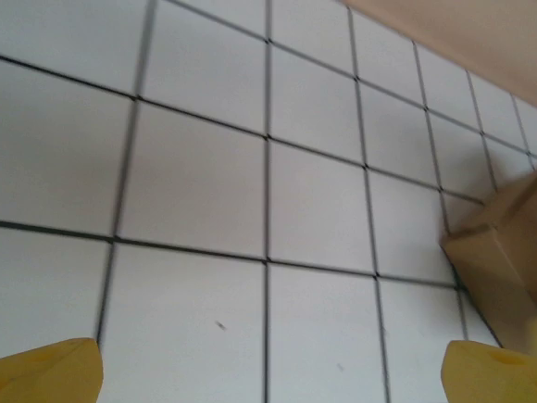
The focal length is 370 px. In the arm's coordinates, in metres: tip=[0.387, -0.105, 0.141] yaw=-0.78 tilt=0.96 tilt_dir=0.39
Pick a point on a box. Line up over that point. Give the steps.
Box: at (510, 270)
Spot straight below the gripper: (155, 366)
Error right in the picture ≈ 0.271 m
Error up in the picture ≈ 0.076 m
Picture right, in the arm's axes = (cos(yaw), sin(yaw)) = (cos(-0.78), sin(-0.78)) = (0.711, -0.703)
Picture up, in the arm's axes = (-sin(yaw), cos(yaw)) = (0.703, 0.711)
Move = error right · picture right + error up · picture up = 0.271 · (0.711, -0.703) + 0.076 · (0.703, 0.711) = (0.246, -0.136) m
Target = tip + move = (0.387, -0.105) + (0.246, -0.136) = (0.633, -0.241) m
Length of the move = √(0.246² + (-0.136)²) = 0.281 m
Lined up before moving (within 0.02 m)? 0.281 ≥ 0.02, so no
